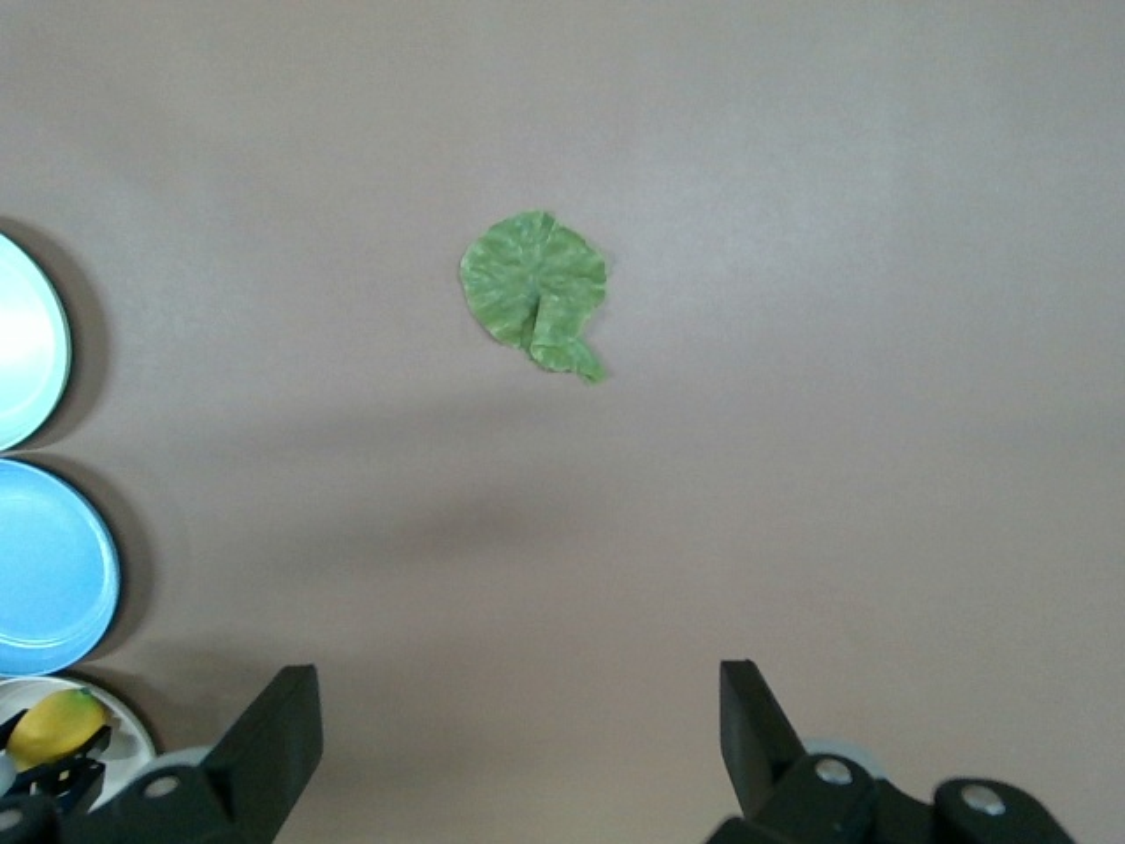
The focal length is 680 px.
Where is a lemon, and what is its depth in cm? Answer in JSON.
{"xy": [67, 716], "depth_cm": 57.8}
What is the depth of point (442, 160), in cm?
53.4
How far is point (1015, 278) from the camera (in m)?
0.53
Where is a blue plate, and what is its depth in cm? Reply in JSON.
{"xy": [60, 575], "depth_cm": 59.7}
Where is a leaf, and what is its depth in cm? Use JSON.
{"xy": [533, 280], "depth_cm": 54.4}
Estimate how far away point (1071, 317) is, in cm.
53.5
